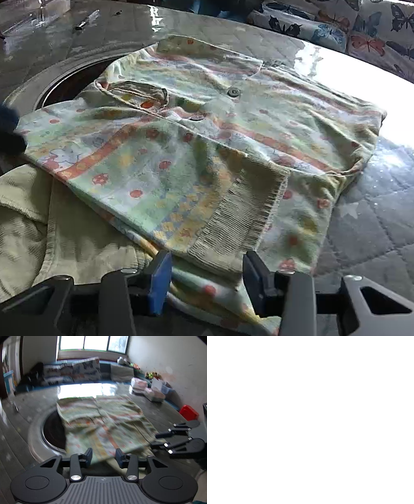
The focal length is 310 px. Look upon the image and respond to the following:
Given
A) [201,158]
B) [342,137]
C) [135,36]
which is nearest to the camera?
[201,158]

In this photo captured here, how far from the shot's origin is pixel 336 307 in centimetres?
8.0

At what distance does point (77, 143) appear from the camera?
0.237 m

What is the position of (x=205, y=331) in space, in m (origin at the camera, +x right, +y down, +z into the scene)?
(-0.001, 0.091, 0.155)

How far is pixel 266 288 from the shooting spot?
9.1cm

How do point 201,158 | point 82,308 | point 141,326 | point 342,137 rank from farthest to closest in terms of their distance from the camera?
point 342,137
point 201,158
point 141,326
point 82,308

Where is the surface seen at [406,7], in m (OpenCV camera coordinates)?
(1.154, -0.953, 1.317)

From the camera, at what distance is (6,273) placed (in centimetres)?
14.8

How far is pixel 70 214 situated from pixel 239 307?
125mm

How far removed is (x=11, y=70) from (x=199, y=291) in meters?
0.434

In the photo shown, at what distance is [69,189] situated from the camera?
202mm

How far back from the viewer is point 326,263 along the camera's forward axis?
192mm

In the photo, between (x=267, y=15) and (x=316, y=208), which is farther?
(x=267, y=15)

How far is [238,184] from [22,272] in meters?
0.161

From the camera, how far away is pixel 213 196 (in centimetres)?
21.6

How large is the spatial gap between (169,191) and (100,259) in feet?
0.235

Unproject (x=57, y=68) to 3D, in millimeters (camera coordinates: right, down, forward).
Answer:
(-216, -146, 390)

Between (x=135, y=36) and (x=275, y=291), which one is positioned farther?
(x=135, y=36)

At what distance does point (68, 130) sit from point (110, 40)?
278mm

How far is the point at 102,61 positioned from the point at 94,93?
12.7 centimetres

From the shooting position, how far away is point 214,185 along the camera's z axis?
0.729 ft

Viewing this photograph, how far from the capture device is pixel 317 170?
25.1 centimetres

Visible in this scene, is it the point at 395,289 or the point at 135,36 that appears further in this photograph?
the point at 135,36
